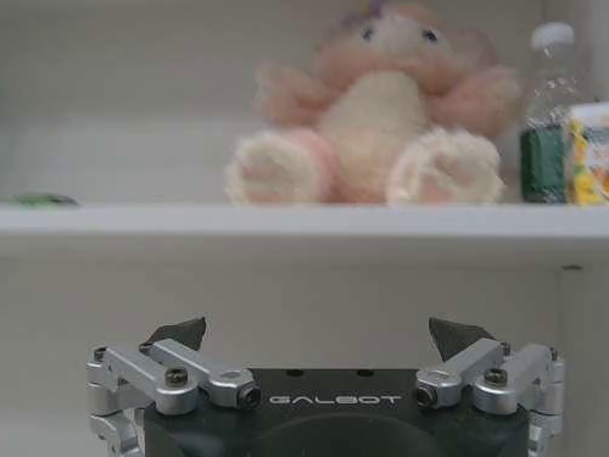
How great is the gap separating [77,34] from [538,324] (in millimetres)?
672

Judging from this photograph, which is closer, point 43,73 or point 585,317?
point 585,317

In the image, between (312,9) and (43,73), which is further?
(43,73)

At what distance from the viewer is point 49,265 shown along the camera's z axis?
1.914 ft

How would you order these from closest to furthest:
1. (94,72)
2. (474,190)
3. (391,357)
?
(474,190) < (391,357) < (94,72)

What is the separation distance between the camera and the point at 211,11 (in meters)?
0.605

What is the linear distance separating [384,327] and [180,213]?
27.9 centimetres

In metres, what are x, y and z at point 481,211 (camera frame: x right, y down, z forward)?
(0.103, -0.010, 0.278)

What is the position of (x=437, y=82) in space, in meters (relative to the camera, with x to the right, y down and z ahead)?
(0.123, -0.135, 0.438)

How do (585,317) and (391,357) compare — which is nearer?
(585,317)

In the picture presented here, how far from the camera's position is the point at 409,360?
1.627 feet

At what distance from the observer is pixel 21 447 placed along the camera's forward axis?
55.3 cm

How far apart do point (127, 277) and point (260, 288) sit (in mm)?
164

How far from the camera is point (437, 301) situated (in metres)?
0.499

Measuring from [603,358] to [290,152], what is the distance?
0.300 metres

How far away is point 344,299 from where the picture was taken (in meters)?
0.516

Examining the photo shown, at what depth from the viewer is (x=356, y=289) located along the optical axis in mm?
515

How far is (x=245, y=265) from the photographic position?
0.529m

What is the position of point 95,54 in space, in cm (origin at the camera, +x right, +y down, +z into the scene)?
(-28.1, -23.4, 62.7)

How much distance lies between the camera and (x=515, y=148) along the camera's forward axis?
41.9 cm

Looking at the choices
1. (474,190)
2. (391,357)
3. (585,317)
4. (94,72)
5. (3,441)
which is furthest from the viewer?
(94,72)

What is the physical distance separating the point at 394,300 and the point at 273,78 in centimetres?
25.8

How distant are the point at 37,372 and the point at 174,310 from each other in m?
0.189
